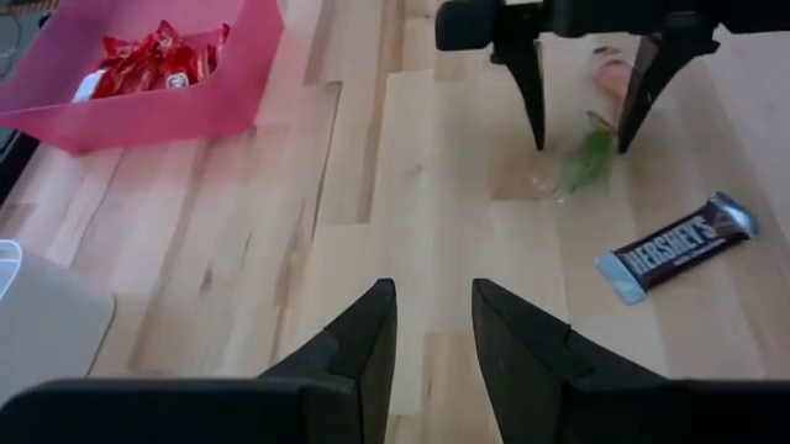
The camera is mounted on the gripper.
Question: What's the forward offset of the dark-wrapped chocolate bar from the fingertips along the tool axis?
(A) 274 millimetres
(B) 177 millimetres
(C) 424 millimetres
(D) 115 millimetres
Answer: (D)

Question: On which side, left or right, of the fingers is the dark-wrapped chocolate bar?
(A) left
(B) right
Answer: (B)

